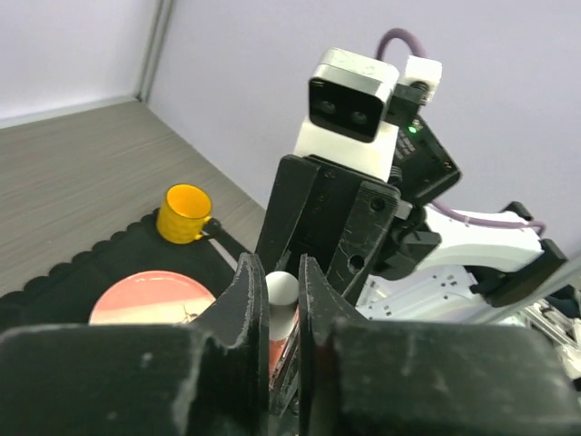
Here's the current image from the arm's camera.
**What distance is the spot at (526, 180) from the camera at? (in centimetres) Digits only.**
63.7

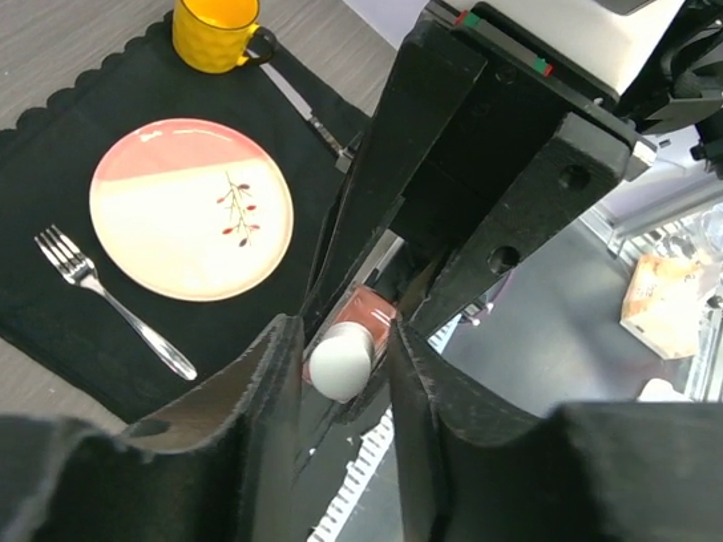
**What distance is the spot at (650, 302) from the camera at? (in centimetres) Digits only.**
76.7

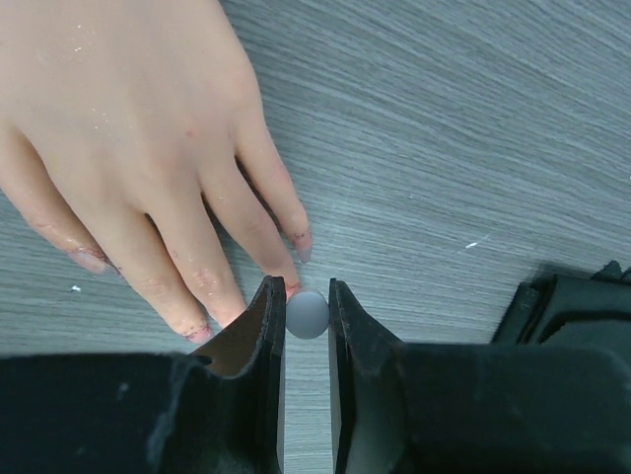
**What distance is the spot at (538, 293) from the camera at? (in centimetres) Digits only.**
23.0

